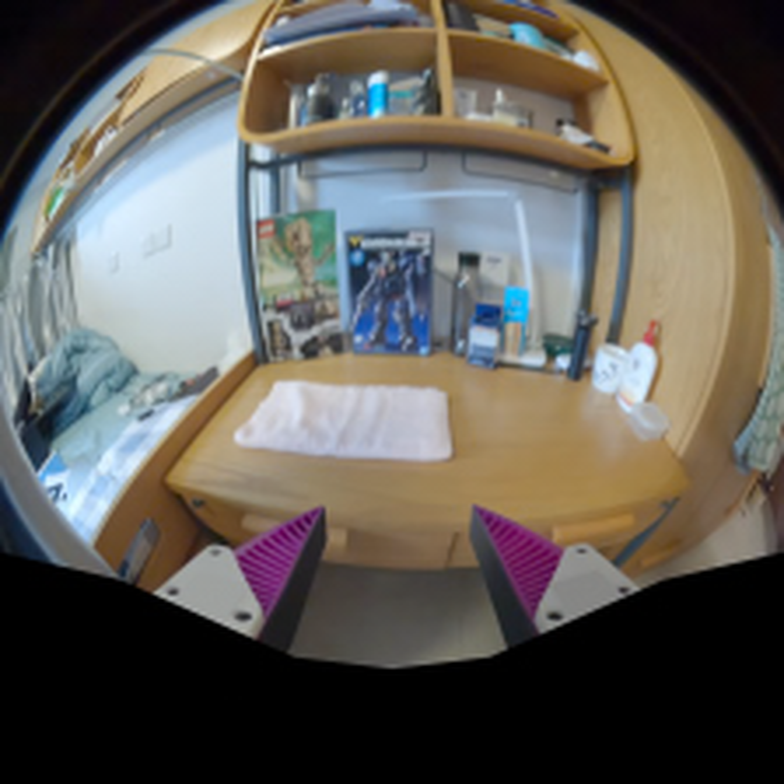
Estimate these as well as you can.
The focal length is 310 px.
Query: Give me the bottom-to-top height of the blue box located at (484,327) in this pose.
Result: 13.7cm
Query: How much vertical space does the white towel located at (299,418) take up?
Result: 1.7cm
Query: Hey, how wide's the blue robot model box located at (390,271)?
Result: 17.6cm
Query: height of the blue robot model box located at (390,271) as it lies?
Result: 29.0cm
